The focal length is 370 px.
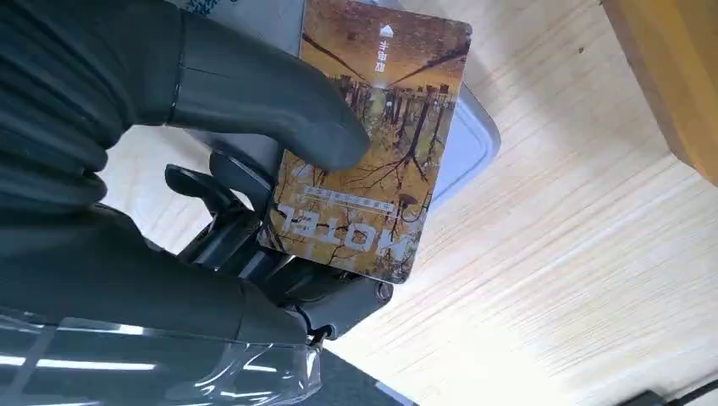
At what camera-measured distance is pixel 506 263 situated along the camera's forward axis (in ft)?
0.72

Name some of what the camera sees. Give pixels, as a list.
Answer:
- card [373, 144]
- sensor [469, 144]

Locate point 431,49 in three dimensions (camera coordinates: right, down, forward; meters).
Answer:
(0.024, -0.052, 0.121)

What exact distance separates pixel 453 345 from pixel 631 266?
0.12 metres

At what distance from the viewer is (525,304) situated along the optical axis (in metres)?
0.23

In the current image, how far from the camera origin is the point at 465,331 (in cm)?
24.9

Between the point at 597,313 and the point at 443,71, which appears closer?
the point at 443,71

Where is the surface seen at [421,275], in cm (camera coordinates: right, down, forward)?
(3.8, 4.3, 22.7)

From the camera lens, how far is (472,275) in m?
0.23

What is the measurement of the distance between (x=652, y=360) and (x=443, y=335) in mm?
151

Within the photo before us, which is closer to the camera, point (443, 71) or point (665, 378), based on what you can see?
point (443, 71)

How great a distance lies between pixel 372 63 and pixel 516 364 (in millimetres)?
240

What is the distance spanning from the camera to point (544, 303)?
0.23 m

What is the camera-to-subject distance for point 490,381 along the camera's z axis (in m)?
0.27

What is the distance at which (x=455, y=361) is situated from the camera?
10.41 inches

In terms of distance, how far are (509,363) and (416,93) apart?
225 mm

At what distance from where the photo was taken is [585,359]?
10.16 inches
